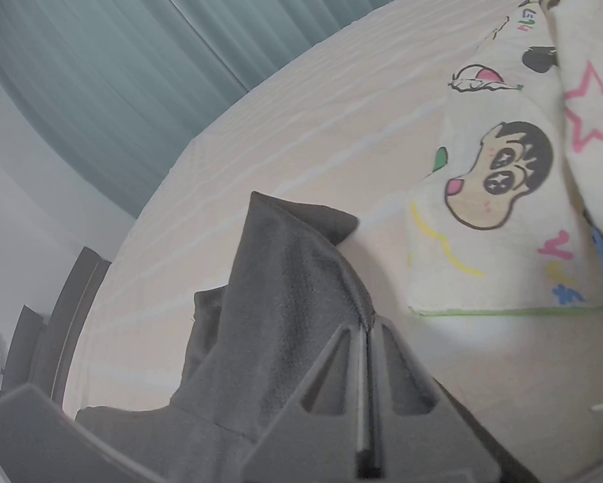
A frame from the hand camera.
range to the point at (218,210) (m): 0.30
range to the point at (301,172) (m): 0.22
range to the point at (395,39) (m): 0.28
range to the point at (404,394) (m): 0.05
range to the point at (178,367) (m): 0.19
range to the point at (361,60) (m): 0.30
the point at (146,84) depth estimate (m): 1.23
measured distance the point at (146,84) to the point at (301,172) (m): 1.65
